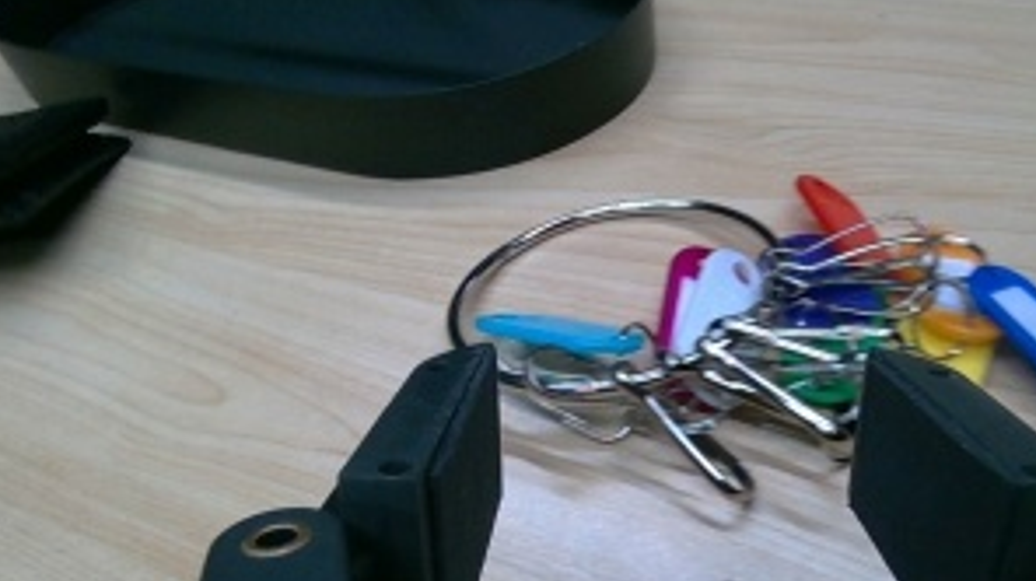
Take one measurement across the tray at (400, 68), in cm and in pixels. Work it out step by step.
Physical size ≈ 24.5 cm
Opposite edges: (12, 68), (649, 68)
Size in pixels = 649 - 12 = 637 px
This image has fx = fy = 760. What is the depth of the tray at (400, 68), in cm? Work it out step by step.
Distance = focal length · physical size / size in pixels = 760 · 24.5 / 637 = 29.2 cm
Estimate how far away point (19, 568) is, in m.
0.164
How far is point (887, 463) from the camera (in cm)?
9.3
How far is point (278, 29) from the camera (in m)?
0.339
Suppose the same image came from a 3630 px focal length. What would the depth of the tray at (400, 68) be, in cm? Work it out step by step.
Distance = focal length · physical size / size in pixels = 3630 · 24.5 / 637 = 139.6 cm
